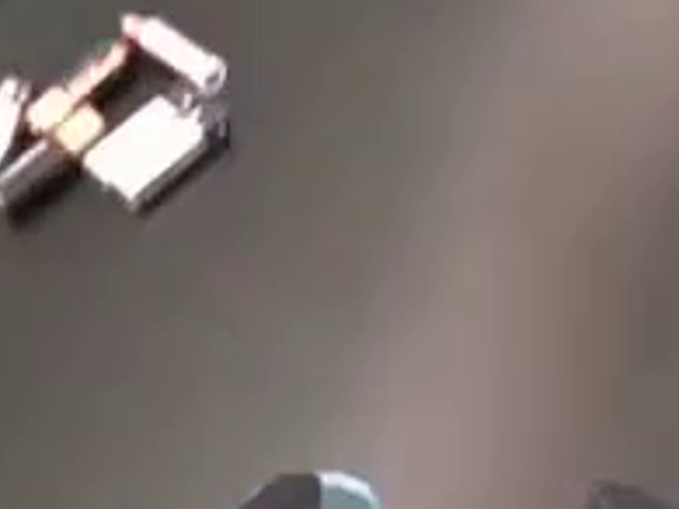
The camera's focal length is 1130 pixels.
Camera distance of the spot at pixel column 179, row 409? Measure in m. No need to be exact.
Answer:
0.37 metres from the camera.
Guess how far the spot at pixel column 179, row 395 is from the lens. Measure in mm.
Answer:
Close to 377 millimetres.
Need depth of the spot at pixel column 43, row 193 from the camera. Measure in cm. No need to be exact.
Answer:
43 centimetres from the camera.
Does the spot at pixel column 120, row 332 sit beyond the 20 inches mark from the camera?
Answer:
no
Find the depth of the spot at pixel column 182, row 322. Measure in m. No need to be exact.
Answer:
Somewhere near 0.39 metres.
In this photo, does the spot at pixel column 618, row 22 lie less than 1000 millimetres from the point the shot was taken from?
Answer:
yes
